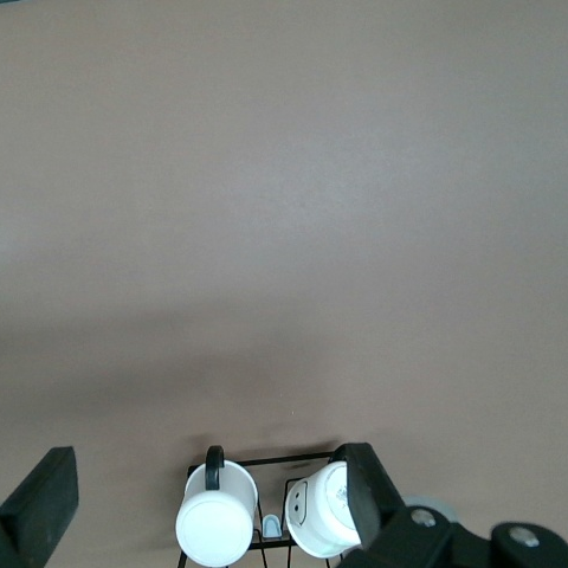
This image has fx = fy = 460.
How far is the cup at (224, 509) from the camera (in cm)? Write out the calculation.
Real size ≈ 8.2 cm
Endpoints: (183, 498), (253, 517)
Size in the image = √((253 − 183)² + (517 − 498)²) = 73 px
Depth = focal length × real size / size in the image = 460 × 8.2 / 73 = 51.7 cm
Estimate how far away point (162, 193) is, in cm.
61.8
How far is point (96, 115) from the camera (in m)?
0.610
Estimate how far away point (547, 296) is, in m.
0.616
